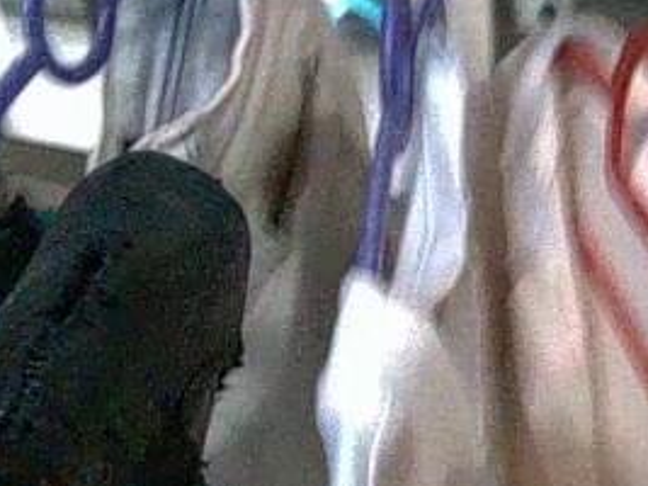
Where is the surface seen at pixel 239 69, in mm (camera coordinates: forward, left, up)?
(292, 24, 51)

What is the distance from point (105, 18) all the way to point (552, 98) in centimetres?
16.3

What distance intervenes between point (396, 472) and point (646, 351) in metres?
0.113

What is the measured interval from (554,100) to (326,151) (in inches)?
2.96

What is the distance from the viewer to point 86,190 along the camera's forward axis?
0.091 meters

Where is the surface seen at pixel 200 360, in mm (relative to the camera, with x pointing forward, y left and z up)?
(87, 10, -10)

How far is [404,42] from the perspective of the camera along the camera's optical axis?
22.6cm

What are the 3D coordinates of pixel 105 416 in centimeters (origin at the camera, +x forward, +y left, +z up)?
(7.3, 1.5, -1.2)

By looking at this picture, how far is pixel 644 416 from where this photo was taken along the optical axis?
24.2 cm

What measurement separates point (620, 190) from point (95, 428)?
19.8 centimetres

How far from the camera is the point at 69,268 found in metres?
0.080

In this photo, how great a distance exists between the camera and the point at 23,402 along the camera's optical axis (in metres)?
0.069

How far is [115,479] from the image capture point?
7.3cm

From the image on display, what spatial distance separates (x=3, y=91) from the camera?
32.8cm

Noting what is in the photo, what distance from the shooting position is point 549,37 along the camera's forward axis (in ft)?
0.881

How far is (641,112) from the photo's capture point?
9.78 inches
